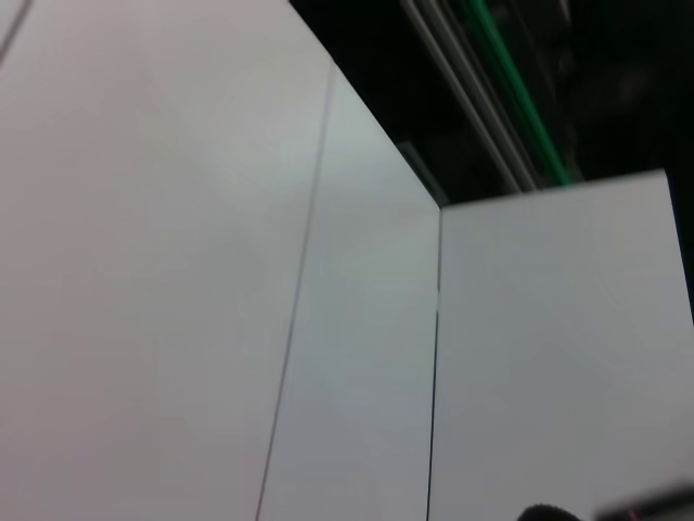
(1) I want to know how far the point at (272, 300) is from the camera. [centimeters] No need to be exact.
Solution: Maybe 68 cm.
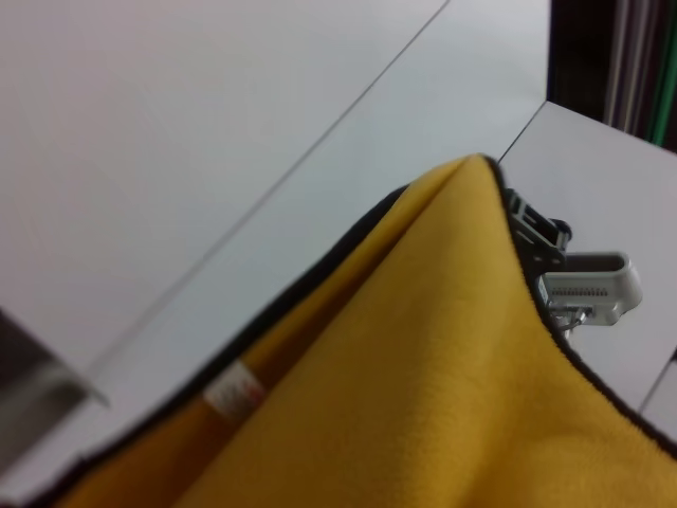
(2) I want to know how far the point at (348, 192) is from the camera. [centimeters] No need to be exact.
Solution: Maybe 74 cm.
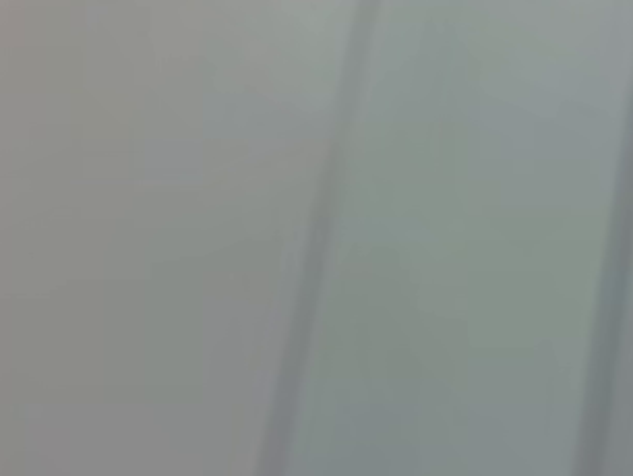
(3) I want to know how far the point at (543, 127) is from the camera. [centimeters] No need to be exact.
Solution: Maybe 82 cm.
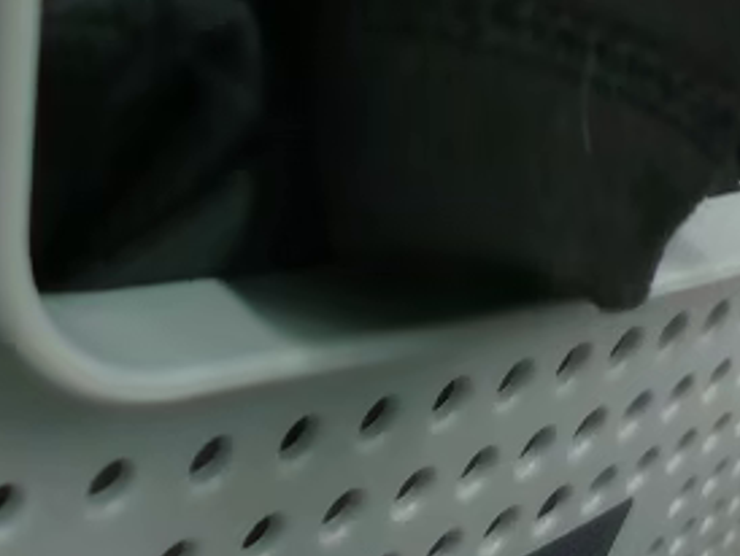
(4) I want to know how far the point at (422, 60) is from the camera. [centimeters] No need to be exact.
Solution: Maybe 11 cm.
